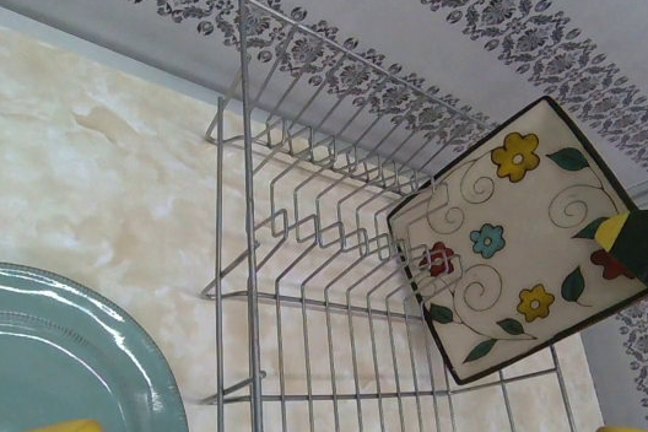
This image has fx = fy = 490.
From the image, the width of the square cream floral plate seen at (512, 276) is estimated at 22 cm.
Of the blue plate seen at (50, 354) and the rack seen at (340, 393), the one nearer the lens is the blue plate.
